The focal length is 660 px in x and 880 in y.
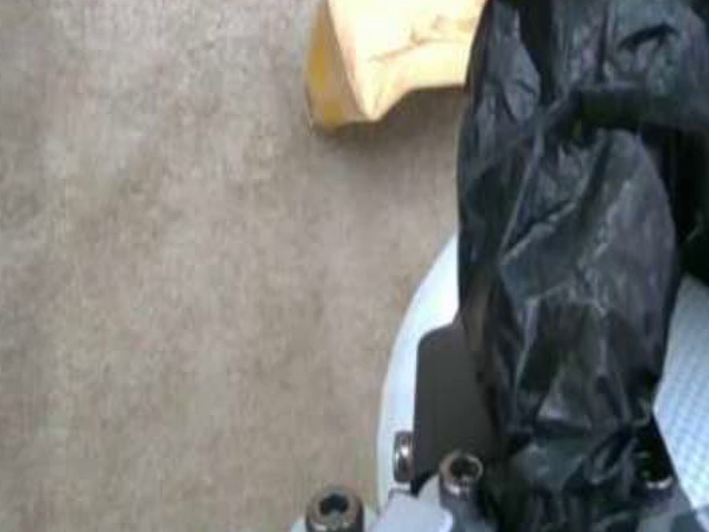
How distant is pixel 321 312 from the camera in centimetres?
49.0

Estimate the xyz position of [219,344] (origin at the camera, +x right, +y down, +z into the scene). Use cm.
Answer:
(-9.3, 4.2, 48.1)

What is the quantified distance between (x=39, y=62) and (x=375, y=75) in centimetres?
25.2

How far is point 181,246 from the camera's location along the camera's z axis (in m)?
0.497

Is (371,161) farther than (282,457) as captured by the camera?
Yes

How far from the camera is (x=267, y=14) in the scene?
1.795 feet

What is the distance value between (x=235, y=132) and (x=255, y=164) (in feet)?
0.081

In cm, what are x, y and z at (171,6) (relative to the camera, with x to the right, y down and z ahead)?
(-13.9, -15.0, 54.4)

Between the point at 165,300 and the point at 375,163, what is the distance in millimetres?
171

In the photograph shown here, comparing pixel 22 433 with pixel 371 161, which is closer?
pixel 22 433

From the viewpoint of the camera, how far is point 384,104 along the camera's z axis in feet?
1.510

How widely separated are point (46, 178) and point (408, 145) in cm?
26.2

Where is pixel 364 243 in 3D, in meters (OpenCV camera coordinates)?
(0.009, -0.012, 0.504)

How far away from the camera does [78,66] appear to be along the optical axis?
0.527 metres

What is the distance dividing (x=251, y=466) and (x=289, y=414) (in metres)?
0.037

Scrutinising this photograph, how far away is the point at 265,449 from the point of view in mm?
465

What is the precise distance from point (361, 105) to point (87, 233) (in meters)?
0.206

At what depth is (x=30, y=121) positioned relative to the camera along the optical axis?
514 millimetres

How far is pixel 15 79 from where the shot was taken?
20.55 inches

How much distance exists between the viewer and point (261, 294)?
0.491m
